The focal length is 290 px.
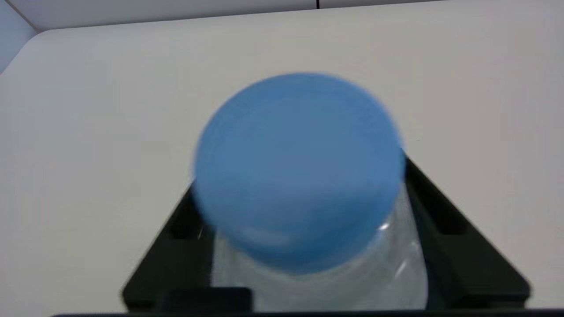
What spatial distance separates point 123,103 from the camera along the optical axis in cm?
30.9

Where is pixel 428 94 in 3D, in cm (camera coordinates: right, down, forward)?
(13.0, -6.2, 26.0)

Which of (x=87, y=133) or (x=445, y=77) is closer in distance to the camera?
(x=445, y=77)

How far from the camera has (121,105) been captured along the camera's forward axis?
308mm

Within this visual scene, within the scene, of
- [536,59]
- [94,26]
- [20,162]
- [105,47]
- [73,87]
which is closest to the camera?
[536,59]

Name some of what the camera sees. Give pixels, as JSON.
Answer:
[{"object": "bottle", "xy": [300, 175]}]

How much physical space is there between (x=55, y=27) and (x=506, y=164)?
568 millimetres

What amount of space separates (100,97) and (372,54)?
305mm

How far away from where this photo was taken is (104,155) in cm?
27.6

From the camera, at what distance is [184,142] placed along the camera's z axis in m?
0.27

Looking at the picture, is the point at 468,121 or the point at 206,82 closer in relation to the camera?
the point at 468,121

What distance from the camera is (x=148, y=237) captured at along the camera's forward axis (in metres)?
0.23

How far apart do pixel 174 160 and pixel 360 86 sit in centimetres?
18.9

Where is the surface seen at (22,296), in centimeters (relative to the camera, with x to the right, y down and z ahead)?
(-20.2, 10.3, 21.7)

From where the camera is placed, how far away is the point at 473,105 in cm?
24.8

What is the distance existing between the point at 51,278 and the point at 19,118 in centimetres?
21.1

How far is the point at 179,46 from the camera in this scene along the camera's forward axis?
347 millimetres

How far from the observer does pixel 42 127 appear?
1.009 ft
